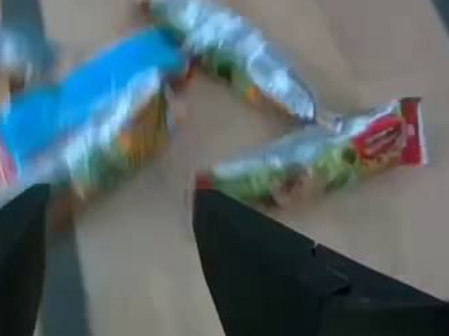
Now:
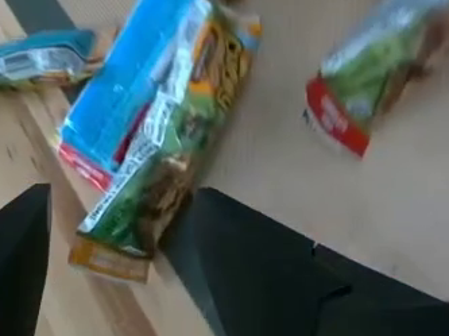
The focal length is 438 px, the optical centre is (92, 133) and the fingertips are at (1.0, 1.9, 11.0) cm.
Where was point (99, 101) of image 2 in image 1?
[37, 108]
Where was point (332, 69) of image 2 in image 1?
[219, 173]
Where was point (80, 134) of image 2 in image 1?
[9, 126]
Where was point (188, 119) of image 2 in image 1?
[103, 160]
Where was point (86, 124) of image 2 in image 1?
[18, 121]
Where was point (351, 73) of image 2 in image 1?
[230, 181]
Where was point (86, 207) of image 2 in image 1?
out of view
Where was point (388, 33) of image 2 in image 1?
[264, 167]
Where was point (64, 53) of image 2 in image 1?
[29, 55]
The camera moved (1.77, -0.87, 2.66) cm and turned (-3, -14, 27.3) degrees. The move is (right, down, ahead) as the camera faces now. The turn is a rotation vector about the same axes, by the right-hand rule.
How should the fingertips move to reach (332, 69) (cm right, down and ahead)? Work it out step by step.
In image 1: (219, 173)
Lens distortion: small
Without the rotation = (219, 173) rotated by (3, 14, -27.3) degrees = (342, 57)
Disparity in y = 57 - 69 = -12 px
Pixels from centre = 57 - 133 = -76 px
Depth = (focal length * move down - pixels from centre * move ahead) / disparity = (438 * (-0.87) - (-76) * 2.66) / (-12) = (-381.06 - (-202.16)) / (-12) = -178.9 / (-12) = 14.9 cm
Right of the camera = (x - centre x) * depth / focal length = (332 - 92) * 14.9 / 438 = 8.2 cm
Down from the camera = (y - centre y) * depth / focal length = (69 - 133) * 14.9 / 438 = -2.2 cm
From the fingertips = (right, down, depth) - fingertips = (8.2, -2.2, 14.9) - (1.0, 1.9, 11.0) = (7.2, -4.1, 3.9) cm
Would the fingertips close on that exact spot? no
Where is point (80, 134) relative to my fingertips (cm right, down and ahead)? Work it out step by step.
In image 1: (9, 126)
Lens distortion: small
Without the rotation = (9, 126) rotated by (3, 14, -27.3) degrees = (114, 117)
Disparity in x = 114 - 80 = 34 px
Pixels from centre = 114 - 92 = 22 px
Depth = (focal length * move right - pixels from centre * move ahead) / disparity = (438 * 1.77 - 22 * 2.66) / 34 = (775.26 - 58.52) / 34 = 716.74 / 34 = 21.1 cm
Right of the camera = (x - centre x) * depth / focal length = (80 - 92) * 21.1 / 438 = -0.6 cm
Down from the camera = (y - centre y) * depth / focal length = (134 - 133) * 21.1 / 438 = 0.0 cm
From the fingertips = (right, down, depth) - fingertips = (-0.6, 0.0, 21.1) - (1.0, 1.9, 11.0) = (-1.6, -1.9, 10.1) cm
Would the fingertips close on that exact spot? no
